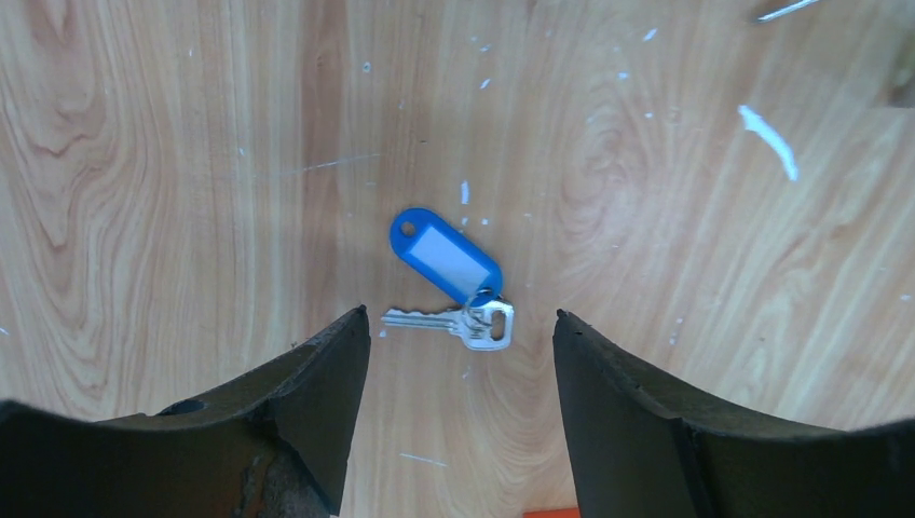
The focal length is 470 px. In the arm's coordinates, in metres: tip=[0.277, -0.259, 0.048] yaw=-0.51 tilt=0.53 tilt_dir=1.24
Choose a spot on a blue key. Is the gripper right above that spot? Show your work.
Blue key: at (433, 248)
Going straight down, the gripper lands at: (470, 277)
Gap right in the image ≈ -0.014 m
Gap up in the image ≈ 0.011 m
Image right, in the arm's axes = (cos(yaw), sin(yaw)) = (cos(-0.51), sin(-0.51)) = (0.873, -0.488)
Image up, in the arm's axes = (-sin(yaw), cos(yaw)) = (0.488, 0.873)
Move = gap right · image right + gap up · image up = -0.014 · (0.873, -0.488) + 0.011 · (0.488, 0.873) = (-0.007, 0.016) m
Target = tip + move = (0.277, -0.259) + (-0.007, 0.016) = (0.270, -0.243) m
Distance to move = √((-0.007)² + 0.016²) = 0.017 m
Lined up (within 0.02 m)? 0.017 < 0.02, so yes
